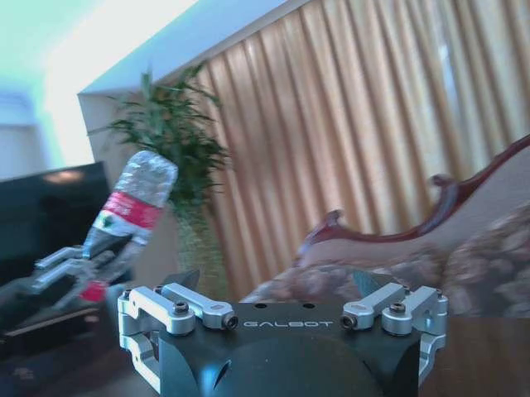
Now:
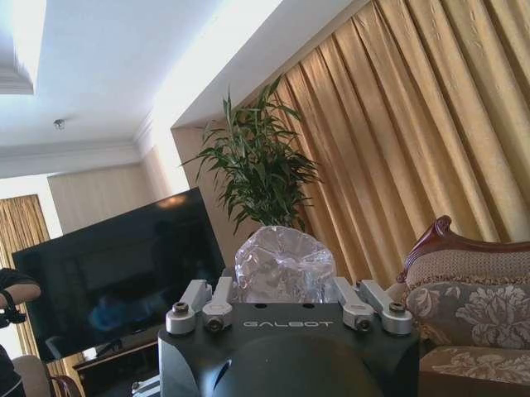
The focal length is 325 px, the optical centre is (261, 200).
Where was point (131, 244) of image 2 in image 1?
[14, 215]
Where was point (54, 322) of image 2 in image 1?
out of view
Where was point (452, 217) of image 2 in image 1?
[343, 212]
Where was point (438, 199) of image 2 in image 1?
[333, 197]
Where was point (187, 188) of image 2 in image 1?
[90, 161]
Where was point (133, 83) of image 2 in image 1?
[34, 33]
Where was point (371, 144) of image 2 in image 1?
[282, 141]
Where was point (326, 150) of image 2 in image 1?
[240, 141]
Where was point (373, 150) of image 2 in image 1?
[283, 147]
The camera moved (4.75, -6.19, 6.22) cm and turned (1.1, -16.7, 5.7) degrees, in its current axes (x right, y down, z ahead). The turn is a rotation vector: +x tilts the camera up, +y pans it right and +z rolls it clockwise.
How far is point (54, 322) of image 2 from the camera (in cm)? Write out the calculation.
In image 1: out of view, so can't triangulate
Estimated depth ≈ 231.3 cm
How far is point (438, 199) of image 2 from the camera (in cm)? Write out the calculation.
In image 1: (333, 197)
Lens distortion: small
Without the rotation = (333, 197) rotated by (-1.1, 16.7, -5.7) degrees = (442, 190)
Parallax in y = 190 - 199 = -9 px, too small to triangulate
Estimated depth ≈ 212.7 cm
